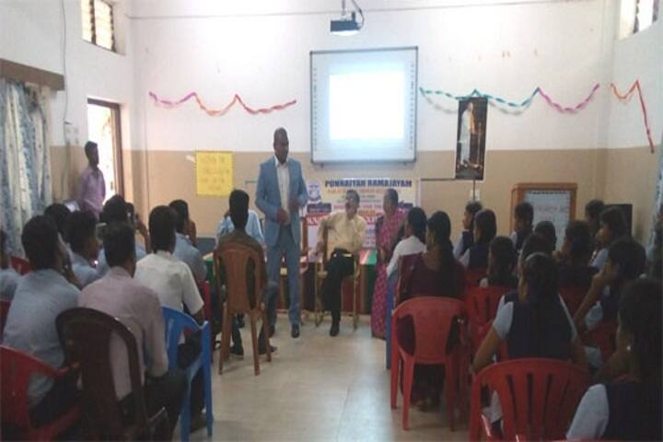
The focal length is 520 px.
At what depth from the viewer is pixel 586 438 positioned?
4.51 ft

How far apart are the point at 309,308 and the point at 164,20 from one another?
3.92m

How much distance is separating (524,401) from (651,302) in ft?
2.27

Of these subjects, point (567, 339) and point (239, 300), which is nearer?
point (567, 339)

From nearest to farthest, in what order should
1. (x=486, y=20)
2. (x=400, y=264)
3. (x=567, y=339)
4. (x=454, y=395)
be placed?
(x=567, y=339)
(x=454, y=395)
(x=400, y=264)
(x=486, y=20)

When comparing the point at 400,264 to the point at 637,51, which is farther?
the point at 637,51

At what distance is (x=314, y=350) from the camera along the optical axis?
397 centimetres

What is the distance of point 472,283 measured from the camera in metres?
3.28

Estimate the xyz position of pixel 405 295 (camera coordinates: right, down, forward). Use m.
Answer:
(0.42, 0.42, 2.95)

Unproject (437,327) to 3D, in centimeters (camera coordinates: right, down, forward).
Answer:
(55, 55, 267)

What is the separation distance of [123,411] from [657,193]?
4.03 metres

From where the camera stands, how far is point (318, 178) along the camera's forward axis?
6133 millimetres

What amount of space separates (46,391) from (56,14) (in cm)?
424

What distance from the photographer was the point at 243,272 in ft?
11.2

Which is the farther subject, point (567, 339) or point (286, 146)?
point (286, 146)

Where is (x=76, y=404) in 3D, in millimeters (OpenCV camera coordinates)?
(-1000, 722, 2037)

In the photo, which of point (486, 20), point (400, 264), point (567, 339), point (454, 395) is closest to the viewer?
point (567, 339)

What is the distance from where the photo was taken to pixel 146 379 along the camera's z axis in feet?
6.86

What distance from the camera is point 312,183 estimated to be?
20.1ft

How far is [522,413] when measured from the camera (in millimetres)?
1896

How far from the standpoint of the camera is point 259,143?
6.24m

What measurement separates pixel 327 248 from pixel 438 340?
7.90 ft

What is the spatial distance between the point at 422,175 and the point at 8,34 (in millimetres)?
4216
